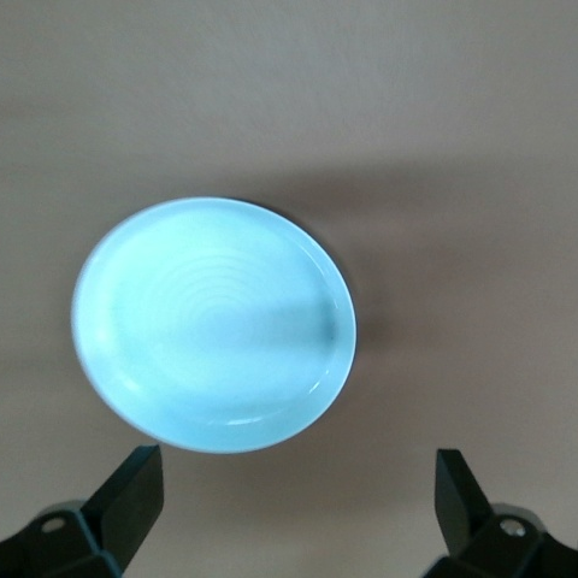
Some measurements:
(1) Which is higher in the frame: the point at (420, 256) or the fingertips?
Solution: the point at (420, 256)
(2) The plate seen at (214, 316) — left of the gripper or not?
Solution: yes
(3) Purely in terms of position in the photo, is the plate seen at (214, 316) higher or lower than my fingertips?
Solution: higher
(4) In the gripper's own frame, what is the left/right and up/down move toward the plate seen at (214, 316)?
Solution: 0.070 meters to the left, then 0.024 meters up
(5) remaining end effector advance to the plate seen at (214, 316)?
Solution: about 0.164 meters
